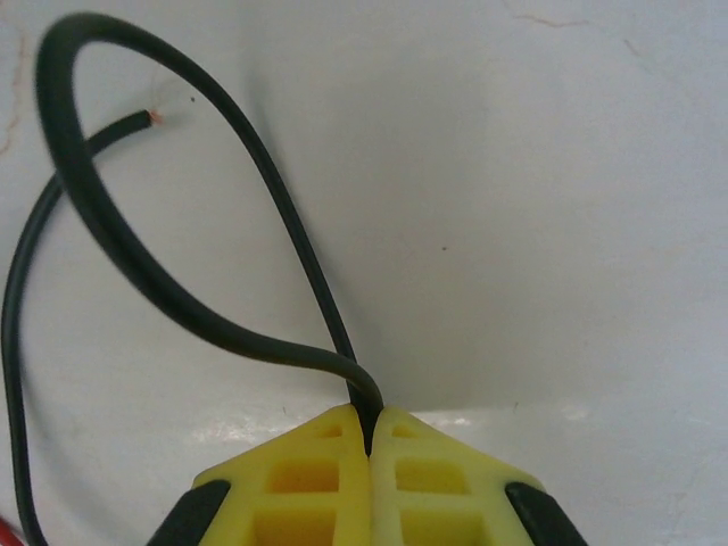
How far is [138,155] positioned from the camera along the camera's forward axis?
88 millimetres

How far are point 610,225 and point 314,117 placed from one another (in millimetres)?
59

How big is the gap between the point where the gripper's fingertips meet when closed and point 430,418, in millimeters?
15

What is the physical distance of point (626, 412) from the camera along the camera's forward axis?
0.10 m

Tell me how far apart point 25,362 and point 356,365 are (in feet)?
0.27

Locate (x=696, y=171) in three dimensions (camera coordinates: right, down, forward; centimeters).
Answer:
(6.1, -1.8, 8.0)

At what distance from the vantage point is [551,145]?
8.1 centimetres

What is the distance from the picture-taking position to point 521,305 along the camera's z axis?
9.1 centimetres

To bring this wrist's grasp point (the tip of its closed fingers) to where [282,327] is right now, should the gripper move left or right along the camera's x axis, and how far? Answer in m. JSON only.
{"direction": "left", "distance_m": 0.018}

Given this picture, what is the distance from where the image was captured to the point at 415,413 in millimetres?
100

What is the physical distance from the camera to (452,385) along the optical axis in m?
0.10

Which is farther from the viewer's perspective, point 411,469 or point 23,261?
point 23,261

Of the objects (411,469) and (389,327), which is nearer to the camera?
(411,469)

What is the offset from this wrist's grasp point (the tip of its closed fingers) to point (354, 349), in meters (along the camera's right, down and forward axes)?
(-0.003, -0.017, 0.003)

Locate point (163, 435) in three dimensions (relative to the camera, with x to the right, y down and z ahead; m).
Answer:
(-0.048, 0.039, 0.108)

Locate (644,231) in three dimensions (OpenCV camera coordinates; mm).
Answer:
(54, -8, 84)

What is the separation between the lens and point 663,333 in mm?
90

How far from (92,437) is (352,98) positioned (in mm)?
102

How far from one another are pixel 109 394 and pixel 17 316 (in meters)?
0.03

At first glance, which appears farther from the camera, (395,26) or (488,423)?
(488,423)

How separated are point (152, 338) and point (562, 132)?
0.311 feet

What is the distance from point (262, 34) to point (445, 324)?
0.215 ft

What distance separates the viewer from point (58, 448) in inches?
4.43

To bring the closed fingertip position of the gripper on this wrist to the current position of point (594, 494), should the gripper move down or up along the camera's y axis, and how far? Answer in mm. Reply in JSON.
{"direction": "down", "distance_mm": 18}

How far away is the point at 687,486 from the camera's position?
10.0 centimetres
